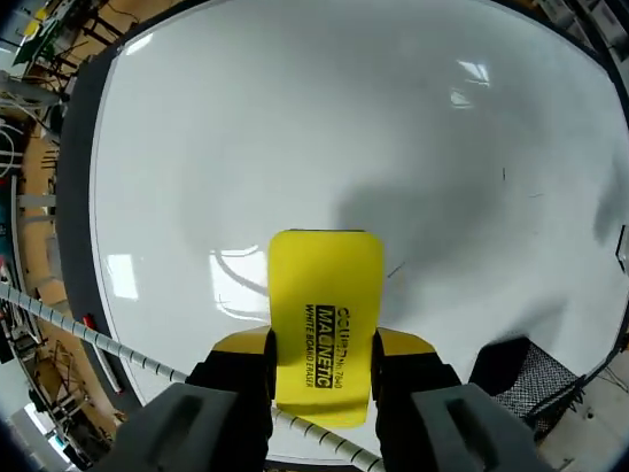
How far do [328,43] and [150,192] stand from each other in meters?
0.21

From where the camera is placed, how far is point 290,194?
0.18m

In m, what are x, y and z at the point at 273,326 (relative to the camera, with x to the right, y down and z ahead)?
(-0.017, 0.038, 0.097)

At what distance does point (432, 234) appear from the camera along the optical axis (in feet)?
0.56

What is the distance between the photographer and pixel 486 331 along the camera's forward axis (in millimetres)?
172

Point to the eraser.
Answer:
[324,324]

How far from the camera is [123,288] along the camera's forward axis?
0.691 ft

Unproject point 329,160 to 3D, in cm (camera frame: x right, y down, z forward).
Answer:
(1.1, -5.6, 17.3)

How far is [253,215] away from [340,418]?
15.1 cm

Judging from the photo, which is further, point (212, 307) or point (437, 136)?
point (212, 307)

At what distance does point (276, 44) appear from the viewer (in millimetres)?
167

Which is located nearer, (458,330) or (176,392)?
(176,392)

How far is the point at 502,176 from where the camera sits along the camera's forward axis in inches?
6.20

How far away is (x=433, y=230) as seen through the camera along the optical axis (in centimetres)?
17.0

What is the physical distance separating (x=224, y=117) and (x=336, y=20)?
141mm

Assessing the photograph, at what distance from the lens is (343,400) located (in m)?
0.09

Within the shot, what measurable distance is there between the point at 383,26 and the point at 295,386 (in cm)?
27.7

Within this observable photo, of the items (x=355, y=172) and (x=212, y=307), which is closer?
(x=355, y=172)
